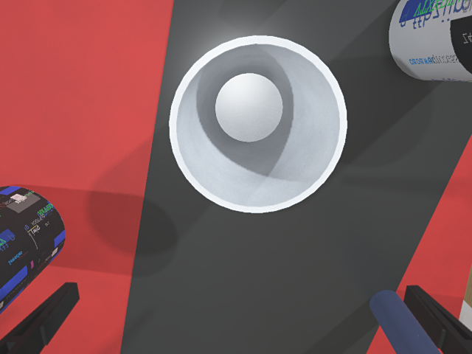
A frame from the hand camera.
Prompt: From the wrist cam's point of view, where is the cup seen at [258, 124] relative to the gripper's aim, horizontally and vertically? Reply in plain English.
Response: The planar move that aligns the end effector with the cup seen at [258, 124] is 14mm right and 35mm up.

Prompt: how far do I still have to push forward to be even with the cylinder seen at [400, 324]
Reply in plain English.
Response: Measured along the approach axis, the fingertips are short of the cylinder seen at [400, 324] by 109mm.

Prompt: camera view, up or down, to get the fingers pointed at point [371, 332]
Reply in plain English.
Response: In the wrist camera frame, the gripper points at point [371, 332] by going down.

Prompt: Distance the end effector must still advance to draw even with point [371, 332]? Reply in plain English.
Response: Depth-wise, along the approach, point [371, 332] lies in front of the fingers by 149mm.

Prompt: Tell me the distance between the camera and the cup seen at [258, 124]. Reply in plain English.
Response: Looking through the camera, the cup seen at [258, 124] is about 230mm away.

